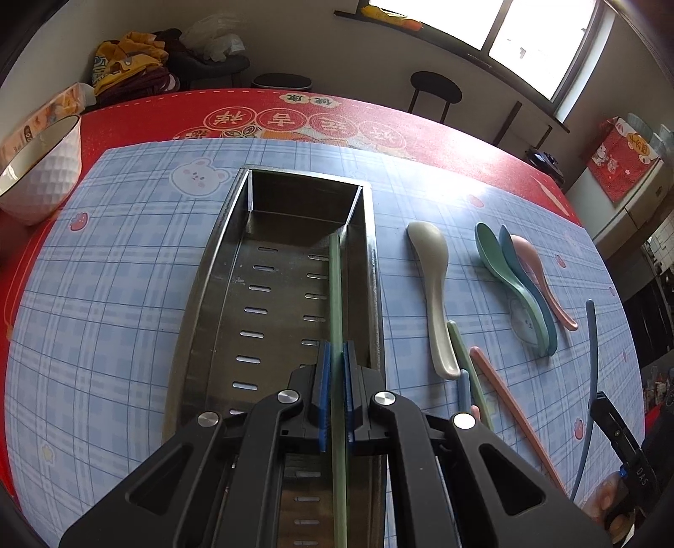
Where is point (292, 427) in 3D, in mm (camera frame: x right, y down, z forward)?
(-13, 45, 70)

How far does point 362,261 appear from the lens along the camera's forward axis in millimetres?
153

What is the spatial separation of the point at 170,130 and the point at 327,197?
256 millimetres

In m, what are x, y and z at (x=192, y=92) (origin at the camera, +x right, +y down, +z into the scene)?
(-0.256, -0.338, 0.322)

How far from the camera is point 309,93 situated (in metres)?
0.374

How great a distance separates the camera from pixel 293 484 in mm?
106

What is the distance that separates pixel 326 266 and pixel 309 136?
0.641ft

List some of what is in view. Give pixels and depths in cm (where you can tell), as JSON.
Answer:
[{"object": "slotted steel tray", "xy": [219, 269], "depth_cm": 13.8}, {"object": "black stool", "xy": [434, 88], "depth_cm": 84.4}, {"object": "green chopstick", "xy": [335, 286], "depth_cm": 15.9}, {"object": "cream spoon", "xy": [434, 269], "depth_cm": 19.2}, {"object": "pink chopstick", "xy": [506, 396], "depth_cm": 15.3}, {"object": "white patterned bowl", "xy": [37, 168]}]

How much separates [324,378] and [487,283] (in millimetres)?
195

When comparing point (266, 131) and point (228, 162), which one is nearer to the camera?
point (228, 162)

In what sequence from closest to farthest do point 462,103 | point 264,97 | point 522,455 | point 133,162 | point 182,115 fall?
point 522,455 → point 133,162 → point 182,115 → point 264,97 → point 462,103

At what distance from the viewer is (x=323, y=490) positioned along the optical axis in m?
0.108

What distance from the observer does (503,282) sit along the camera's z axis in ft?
0.731

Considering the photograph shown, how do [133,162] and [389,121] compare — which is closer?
[133,162]

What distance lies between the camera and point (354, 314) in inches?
5.84

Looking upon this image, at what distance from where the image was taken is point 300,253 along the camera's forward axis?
7.29 inches

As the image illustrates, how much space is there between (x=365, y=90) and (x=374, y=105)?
73.3cm

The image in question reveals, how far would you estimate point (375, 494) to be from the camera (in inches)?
3.23
